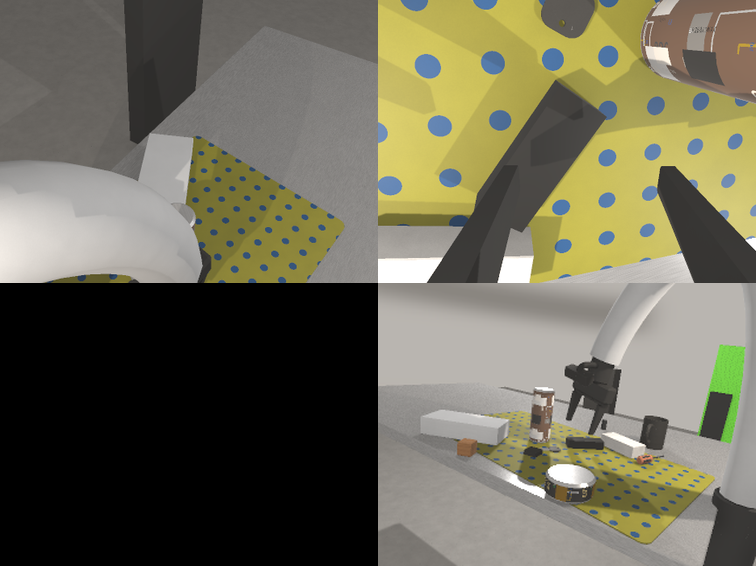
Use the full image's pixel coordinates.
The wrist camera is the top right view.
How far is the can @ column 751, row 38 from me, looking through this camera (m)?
It's roughly 0.091 m from the lens.
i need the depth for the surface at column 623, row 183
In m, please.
0.209 m or so.
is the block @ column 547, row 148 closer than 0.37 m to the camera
yep
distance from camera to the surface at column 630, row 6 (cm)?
The depth is 16.3 cm.
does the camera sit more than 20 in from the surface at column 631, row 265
nope
